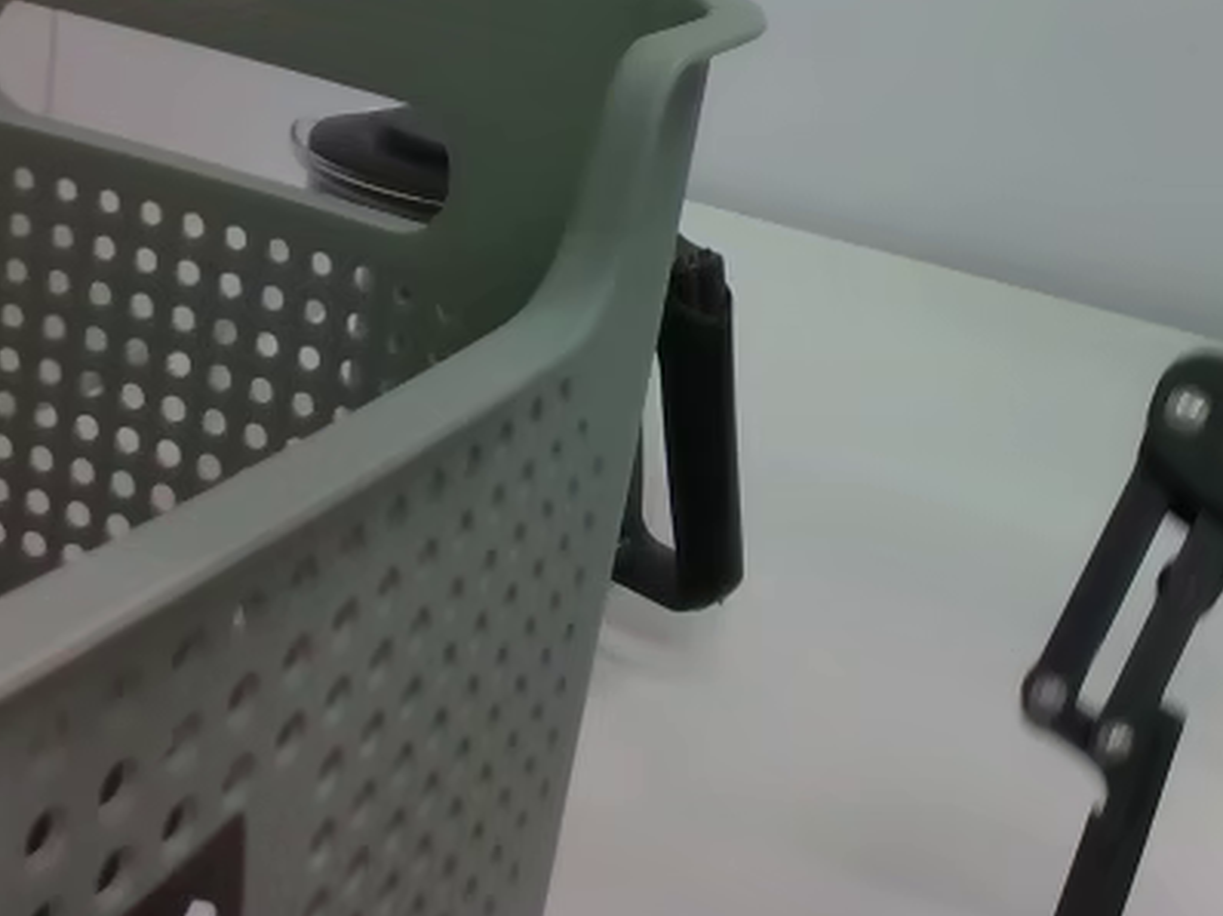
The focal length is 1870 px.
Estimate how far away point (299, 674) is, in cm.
21.7
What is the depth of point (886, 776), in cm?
44.2
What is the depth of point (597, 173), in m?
0.264
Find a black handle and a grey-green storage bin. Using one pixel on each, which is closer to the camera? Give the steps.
Black handle: pixel (692, 573), depth ≈ 45.5 cm
Grey-green storage bin: pixel (207, 711), depth ≈ 20.0 cm
Comparison: 20.0 < 45.5
Answer: grey-green storage bin
